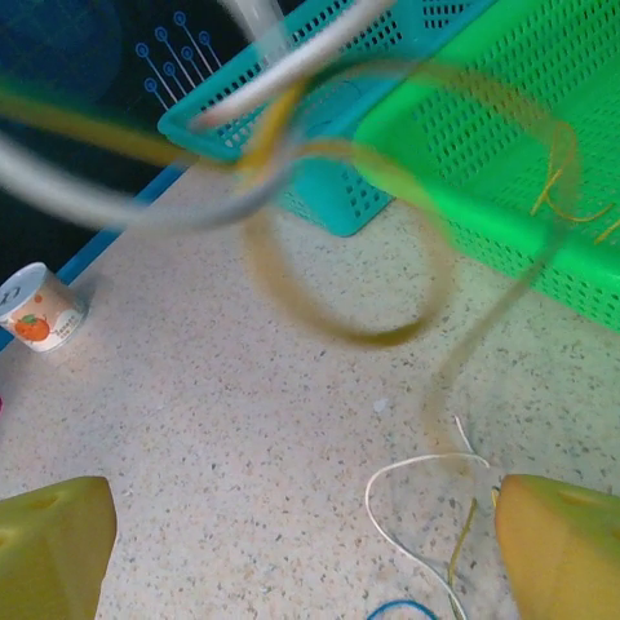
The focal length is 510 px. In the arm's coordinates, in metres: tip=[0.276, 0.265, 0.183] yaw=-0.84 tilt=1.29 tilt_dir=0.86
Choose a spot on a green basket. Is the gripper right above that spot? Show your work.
Green basket: pixel (618, 67)
Where the gripper would land: below the image
Gap right in the image ≈ 0.205 m
Gap up in the image ≈ 0.365 m
Image right, in the arm's axes = (cos(yaw), sin(yaw)) = (cos(-0.84), sin(-0.84)) = (0.667, -0.745)
Image up, in the arm's axes = (-sin(yaw), cos(yaw)) = (0.745, 0.667)
Move = gap right × image right + gap up × image up = 0.205 × (0.667, -0.745) + 0.365 × (0.745, 0.667) = (0.409, 0.091) m
Goal = tip + move = (0.276, 0.265) + (0.409, 0.091) = (0.685, 0.356) m
Length of the move = √(0.409² + 0.091²) = 0.419 m
Lined up (within 0.02 m)? 0.419 ≥ 0.02, so no
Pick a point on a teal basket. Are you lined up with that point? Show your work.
Teal basket: pixel (327, 193)
Where the gripper would land: below the image
Gap right in the image ≈ -0.025 m
Gap up in the image ≈ 0.283 m
Image right, in the arm's axes = (cos(yaw), sin(yaw)) = (cos(-0.84), sin(-0.84)) = (0.667, -0.745)
Image up, in the arm's axes = (-sin(yaw), cos(yaw)) = (0.745, 0.667)
Move = gap right × image right + gap up × image up = -0.025 × (0.667, -0.745) + 0.283 × (0.745, 0.667) = (0.194, 0.207) m
Goal = tip + move = (0.276, 0.265) + (0.194, 0.207) = (0.470, 0.472) m
Length of the move = √(0.194² + 0.207²) = 0.284 m
Lined up (within 0.02 m)? 0.284 ≥ 0.02, so no
